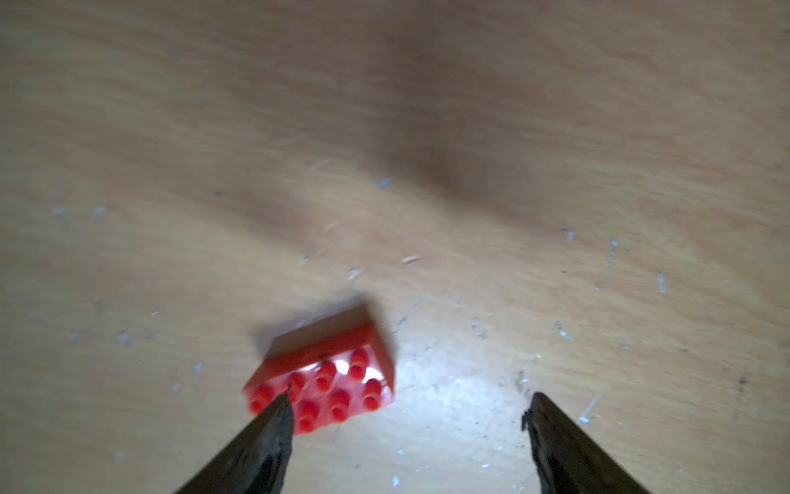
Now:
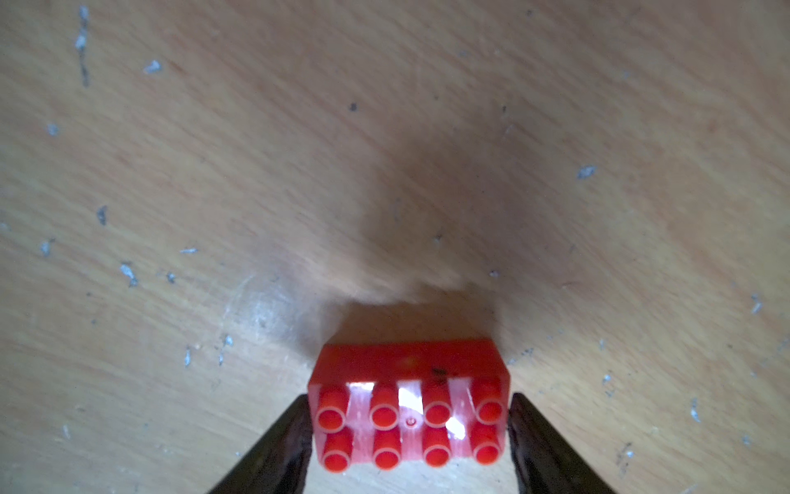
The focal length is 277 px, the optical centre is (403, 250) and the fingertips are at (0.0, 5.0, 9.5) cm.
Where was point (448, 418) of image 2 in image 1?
[330, 385]
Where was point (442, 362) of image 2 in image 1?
[327, 345]
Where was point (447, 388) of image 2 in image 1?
[331, 365]
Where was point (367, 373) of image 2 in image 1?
[281, 370]
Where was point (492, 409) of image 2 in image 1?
[357, 371]
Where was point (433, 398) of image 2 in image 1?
[318, 374]
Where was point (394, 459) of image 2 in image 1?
[308, 423]
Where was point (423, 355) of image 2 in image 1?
[319, 348]
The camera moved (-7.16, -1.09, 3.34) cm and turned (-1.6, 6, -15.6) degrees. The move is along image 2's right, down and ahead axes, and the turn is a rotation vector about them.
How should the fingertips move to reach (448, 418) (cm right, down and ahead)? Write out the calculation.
Match in image 1: (330, 385)
Lens distortion: small
With the camera's turn undone = (330, 385) rotated by (1.6, -6, 15.6) degrees = (265, 352)
Shift in x = 265 - 448 = -183 px
Pixels from centre = 265 - 403 = -138 px
Depth = (focal length * move right - pixels from centre * move ahead) / shift = (277 * (-7.16) - (-138) * 3.34) / (-183) = (-1983.32 - (-460.92)) / (-183) = -1522.4 / (-183) = 8.3 cm
Right of the camera ≈ 1.3 cm
Down from the camera ≈ 4.7 cm
Offset = (right, down, depth) - fingertips = (1.3, 4.7, 8.3) - (0.0, 5.0, 9.5) = (1.3, -0.3, -1.2) cm
Between the fingers? yes
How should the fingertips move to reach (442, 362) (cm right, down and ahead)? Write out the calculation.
Match in image 1: (327, 345)
Lens distortion: small
With the camera's turn undone = (327, 345) rotated by (1.6, -6, 15.6) degrees = (273, 312)
Shift in x = 273 - 442 = -169 px
Pixels from centre = 273 - 403 = -130 px
Depth = (focal length * move right - pixels from centre * move ahead) / shift = (277 * (-7.16) - (-130) * 3.34) / (-169) = (-1983.32 - (-434.2)) / (-169) = -1549.12 / (-169) = 9.2 cm
Right of the camera ≈ 1.3 cm
Down from the camera ≈ 3.5 cm
Offset = (right, down, depth) - fingertips = (1.3, 3.5, 9.2) - (0.0, 5.0, 9.5) = (1.3, -1.5, -0.3) cm
Between the fingers? maybe
